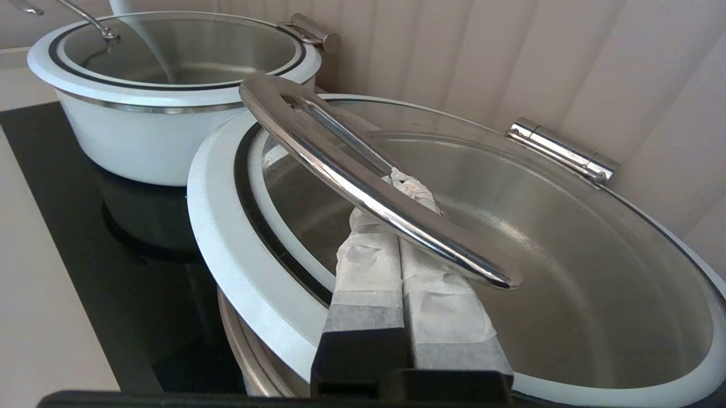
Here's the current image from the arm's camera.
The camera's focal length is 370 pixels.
Estimate, in the real 3D scene, the distance from the spot at (342,54) to the spot at (50,331). Answer in millimetres. Tell me briefly.
Approximately 528mm.
which one closer to camera, the spot at (248,30) or the spot at (92,249)? Tell me briefly.
Should be the spot at (92,249).
please estimate depth for the spot at (46,311)
Answer in millimetres. Tell me briefly.
Close to 305mm.
Can you tell how far the spot at (133,75) is from the camera in millimetres? Tell me briefly.
520mm, roughly.
Camera distance of the spot at (37,132) in millimetres? Answer in a sentence.
It's roughly 511mm from the lens.
